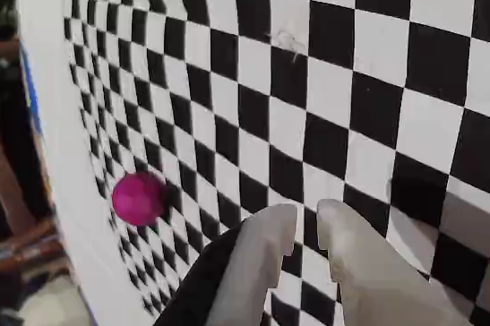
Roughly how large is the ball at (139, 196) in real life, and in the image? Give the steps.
Physical size: about 3.4 cm
Opposite edges: (139, 171), (139, 226)
Size in the image = 226 - 171 = 55 px
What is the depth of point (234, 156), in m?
0.218
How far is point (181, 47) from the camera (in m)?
0.228
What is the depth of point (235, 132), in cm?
21.2
